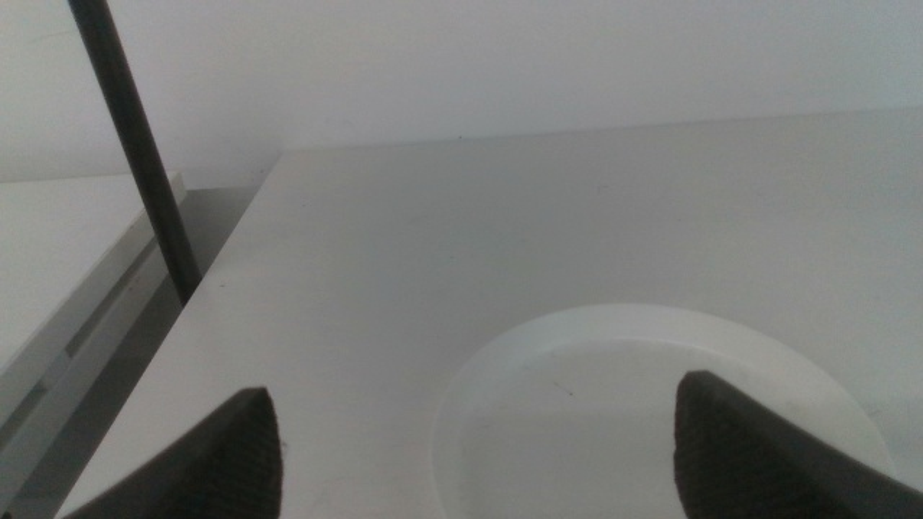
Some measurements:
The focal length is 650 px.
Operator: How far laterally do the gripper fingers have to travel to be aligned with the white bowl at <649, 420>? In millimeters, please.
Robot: I'd say 84 mm to the right.
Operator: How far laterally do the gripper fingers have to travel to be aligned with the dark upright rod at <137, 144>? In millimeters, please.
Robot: I'd say 196 mm to the left.
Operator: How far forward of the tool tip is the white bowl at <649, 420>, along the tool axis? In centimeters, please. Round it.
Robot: 16 cm along the approach axis.
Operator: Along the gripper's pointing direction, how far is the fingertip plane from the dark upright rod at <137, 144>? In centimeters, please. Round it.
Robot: 29 cm forward.
